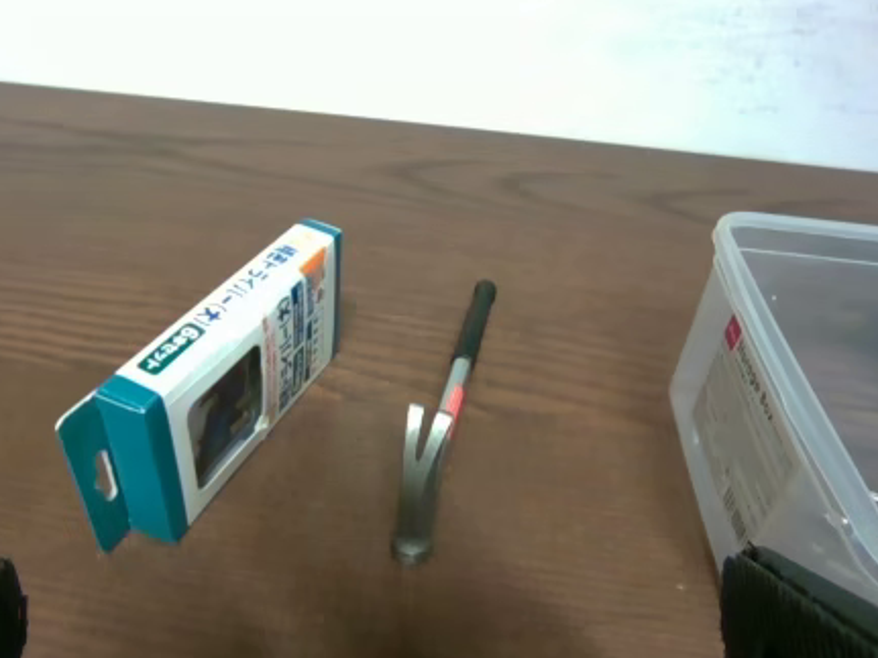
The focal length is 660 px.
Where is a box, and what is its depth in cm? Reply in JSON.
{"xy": [159, 434], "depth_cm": 22.4}
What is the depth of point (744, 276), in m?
0.25
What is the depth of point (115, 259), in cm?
40.9
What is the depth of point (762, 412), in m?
0.23
